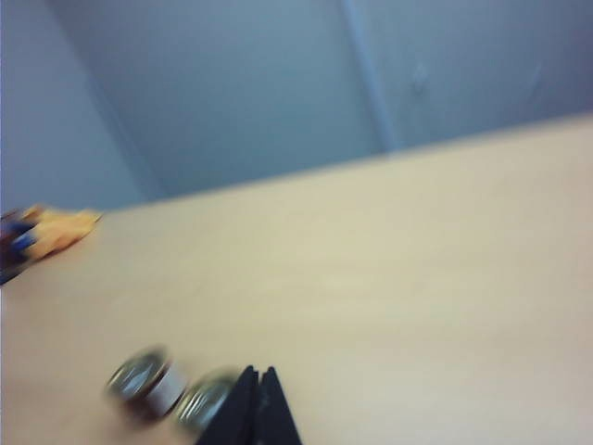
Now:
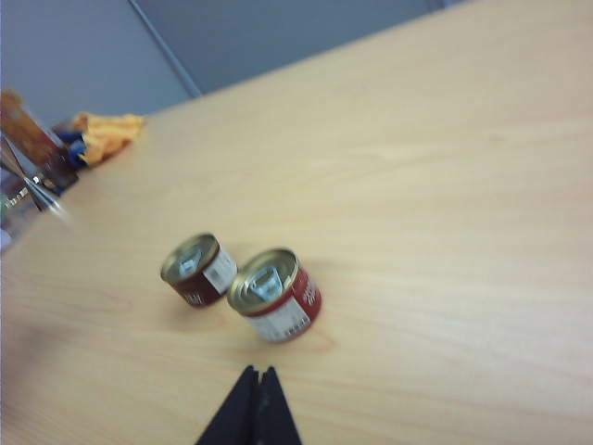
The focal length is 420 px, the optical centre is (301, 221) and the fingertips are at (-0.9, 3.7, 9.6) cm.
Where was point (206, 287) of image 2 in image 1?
[152, 405]
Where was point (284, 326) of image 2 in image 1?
out of view
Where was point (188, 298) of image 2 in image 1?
[131, 416]
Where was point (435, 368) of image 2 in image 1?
out of view
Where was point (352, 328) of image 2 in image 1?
out of view
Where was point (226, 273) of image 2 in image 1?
[174, 390]
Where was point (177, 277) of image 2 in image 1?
[123, 394]
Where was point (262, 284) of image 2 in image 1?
[212, 405]
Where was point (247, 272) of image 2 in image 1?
[198, 392]
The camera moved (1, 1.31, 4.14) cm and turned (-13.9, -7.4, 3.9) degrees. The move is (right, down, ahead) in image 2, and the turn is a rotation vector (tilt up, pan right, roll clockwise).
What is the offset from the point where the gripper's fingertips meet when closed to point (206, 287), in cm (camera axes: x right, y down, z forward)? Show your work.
Same point in image 1: (152, 405)
Lens distortion: small
With the camera's turn undone = (152, 405) rotated by (13.9, 7.4, -3.9) degrees = (227, 296)
Parallax in x = 227 − 206 = 21 px
Pixels from centre = 227 − 301 = -74 px
Depth = (focal length × move right − pixels from centre × move ahead) ÷ parallax = (420 × 1 − (-74) × 4.14) ÷ 21 = (420 − (-306.36)) ÷ 21 = 726.36 ÷ 21 = 34.6 cm
Right of the camera = (x − centre x) × depth ÷ focal length = (206 − 301) × 34.6 ÷ 420 = -7.8 cm
Down from the camera = (y − centre y) × depth ÷ focal length = (287 − 221) × 34.6 ÷ 420 = 5.4 cm
From the fingertips = (right, down, depth) − fingertips = (-7.8, 5.4, 34.6) − (-0.9, 3.7, 9.6) = (-6.9, 1.7, 25.0) cm
Between the fingers? no
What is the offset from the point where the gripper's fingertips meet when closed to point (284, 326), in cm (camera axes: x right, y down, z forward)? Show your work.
Same point in image 1: out of view, so can't triangulate
Depth by eye ≈ 27.2 cm
Right of the camera = (x − centre x) × depth ÷ focal length = (284 − 301) × 27.2 ÷ 420 = -1.1 cm
Down from the camera = (y − centre y) × depth ÷ focal length = (326 − 221) × 27.2 ÷ 420 = 6.8 cm
From the fingertips = (right, down, depth) − fingertips = (-1.1, 6.8, 27.2) − (-0.9, 3.7, 9.6) = (-0.2, 3.1, 17.6) cm
Between the fingers? no
